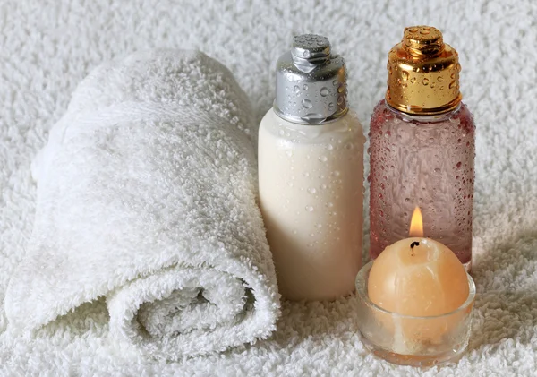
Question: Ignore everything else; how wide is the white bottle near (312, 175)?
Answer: 0.042 meters

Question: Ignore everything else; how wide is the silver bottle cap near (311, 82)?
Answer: 0.027 meters

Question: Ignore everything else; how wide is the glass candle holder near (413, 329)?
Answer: 0.043 meters

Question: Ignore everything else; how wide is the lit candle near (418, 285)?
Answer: 0.038 meters

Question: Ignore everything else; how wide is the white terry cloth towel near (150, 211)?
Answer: 0.088 meters

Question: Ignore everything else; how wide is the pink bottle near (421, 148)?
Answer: 0.044 meters

